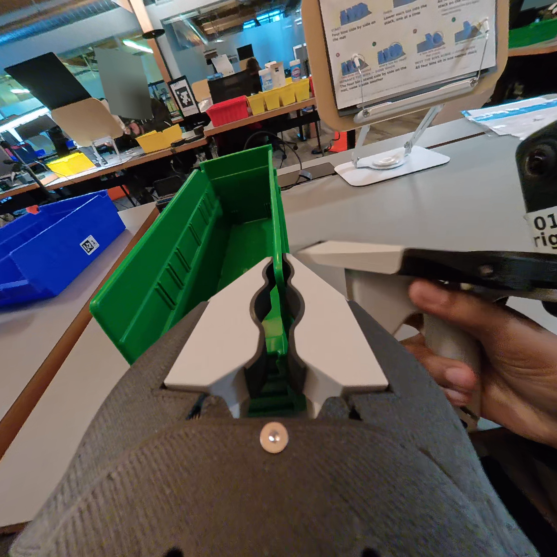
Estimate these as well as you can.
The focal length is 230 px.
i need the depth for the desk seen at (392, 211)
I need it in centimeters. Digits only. 42.4
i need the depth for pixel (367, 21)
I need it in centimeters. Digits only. 39.6
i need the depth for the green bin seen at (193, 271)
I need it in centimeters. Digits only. 23.8
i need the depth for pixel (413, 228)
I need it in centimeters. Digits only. 37.4
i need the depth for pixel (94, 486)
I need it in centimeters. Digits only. 4.5
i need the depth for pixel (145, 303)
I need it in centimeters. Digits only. 16.9
